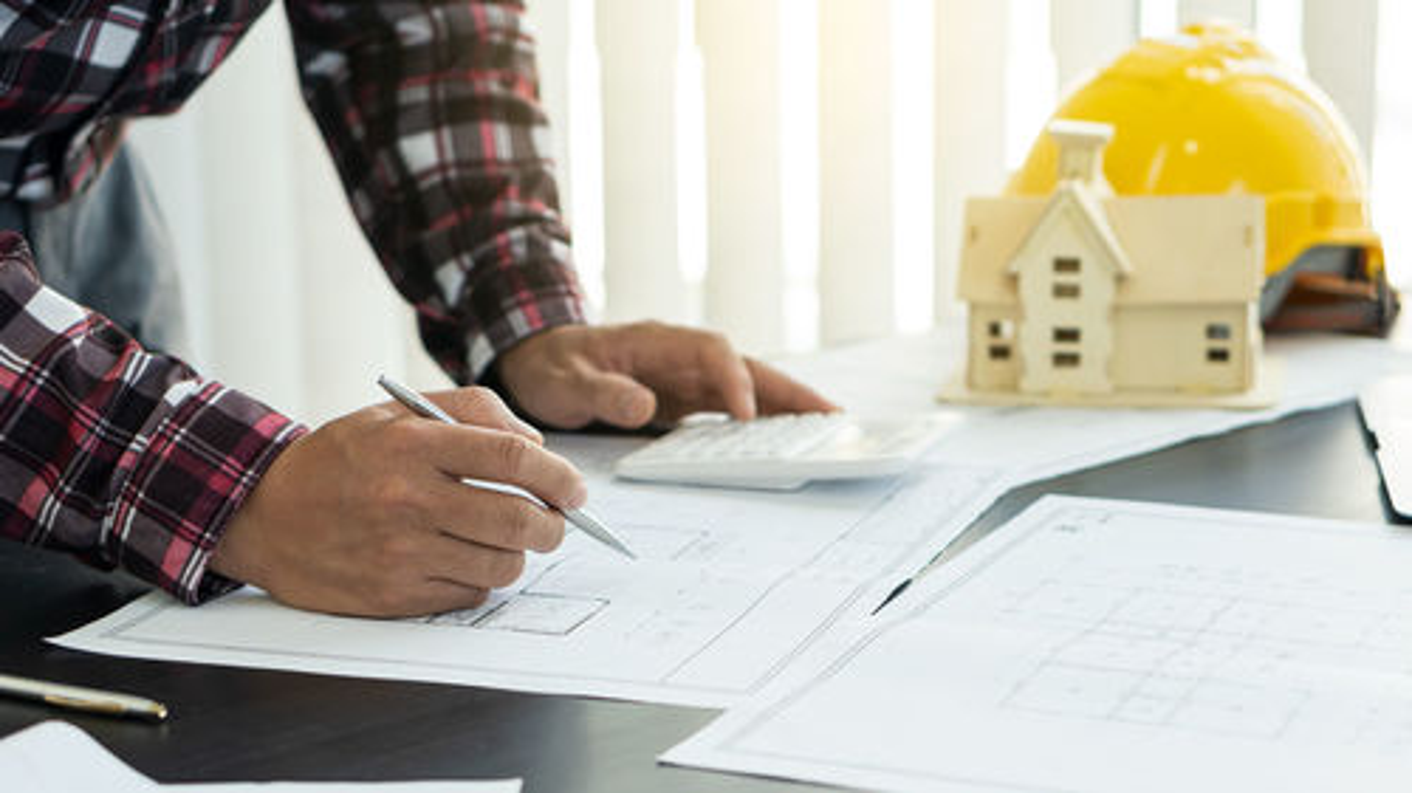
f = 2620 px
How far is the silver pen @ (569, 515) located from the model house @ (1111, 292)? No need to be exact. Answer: Around 0.5 meters.
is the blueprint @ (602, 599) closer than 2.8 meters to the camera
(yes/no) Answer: Yes.
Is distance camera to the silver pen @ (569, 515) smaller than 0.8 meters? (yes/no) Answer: No.
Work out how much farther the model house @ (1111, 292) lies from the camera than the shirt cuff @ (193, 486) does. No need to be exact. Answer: Around 0.4 meters.
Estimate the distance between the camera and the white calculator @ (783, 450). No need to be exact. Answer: Around 1.4 meters.
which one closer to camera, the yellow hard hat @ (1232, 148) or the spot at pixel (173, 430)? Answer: The spot at pixel (173, 430).
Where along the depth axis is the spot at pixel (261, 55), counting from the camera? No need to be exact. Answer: Around 2.3 meters.
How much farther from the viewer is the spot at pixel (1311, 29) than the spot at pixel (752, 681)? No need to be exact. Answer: Around 1.3 meters.
